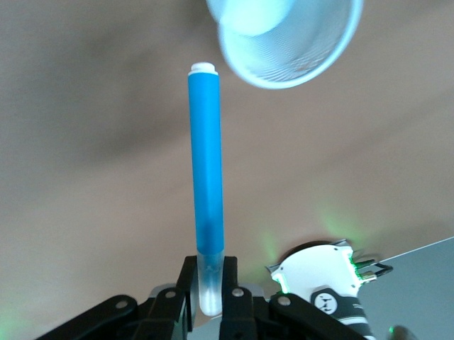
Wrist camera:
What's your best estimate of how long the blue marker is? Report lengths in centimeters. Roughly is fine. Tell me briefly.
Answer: 13 centimetres end to end.
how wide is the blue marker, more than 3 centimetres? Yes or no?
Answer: No
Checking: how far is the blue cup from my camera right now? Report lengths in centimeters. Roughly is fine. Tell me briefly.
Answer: The depth is 24 centimetres.
